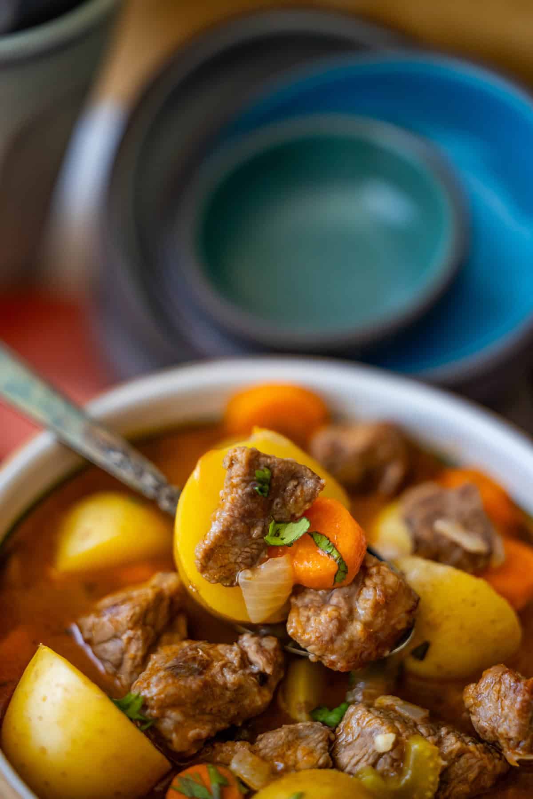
(1) Need depth of the dark gray bowl at (174, 157) from the camera.
Solution: 0.468 m
(2) Estimate the yellow potato chunk at (208, 503)'s real width, not how big it looks in the image.
Solution: 0.039 m
(3) Next: overall length of the dark gray bowl at (174, 157).
Solution: 0.134 m
